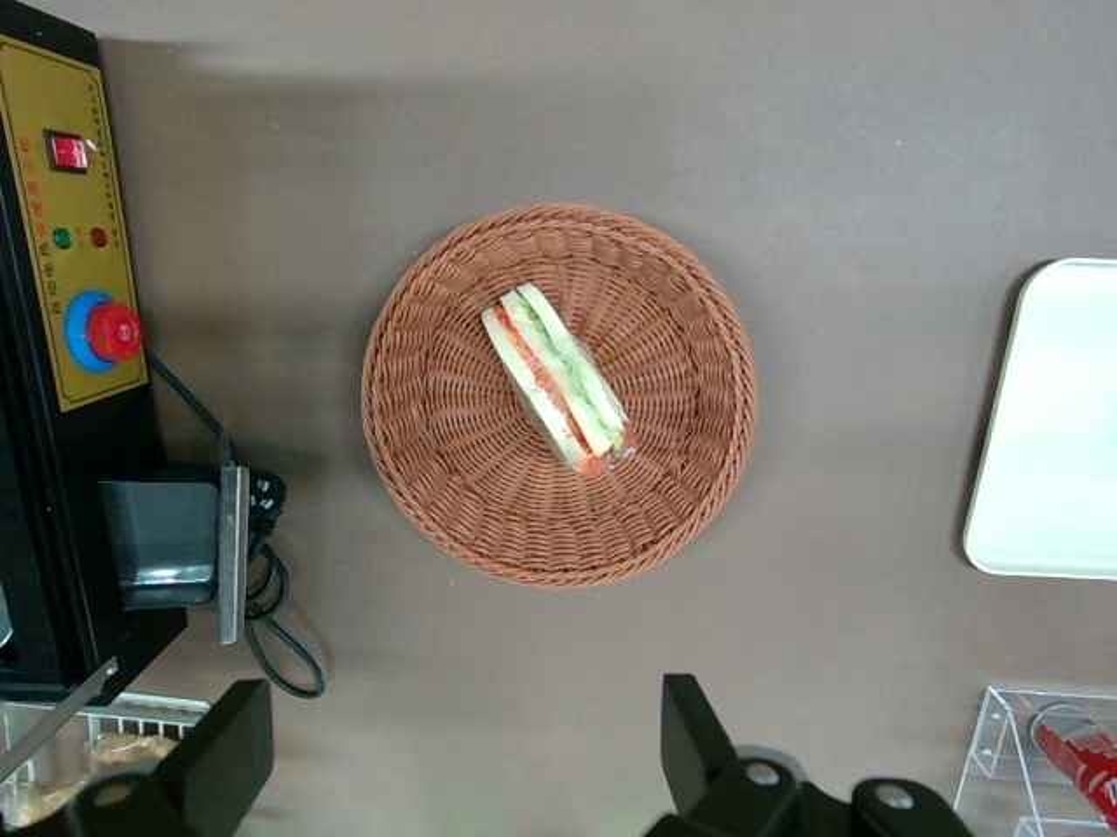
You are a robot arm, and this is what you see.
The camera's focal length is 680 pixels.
Prompt: Please estimate how far the beige tray @ (1058, 419) lies from the round reddish-brown wicker basket @ (419, 454). I need it in cm. A rough figure will do.
Response: approximately 52 centimetres

Prompt: Identify the one closer to the camera: the sandwich @ (554, 379) or the beige tray @ (1058, 419).
Response: the sandwich

Prompt: distance from the yellow control box @ (81, 262) to the sandwich @ (554, 379)? I need it in cm. A rough figure will do.
Response: approximately 34 centimetres

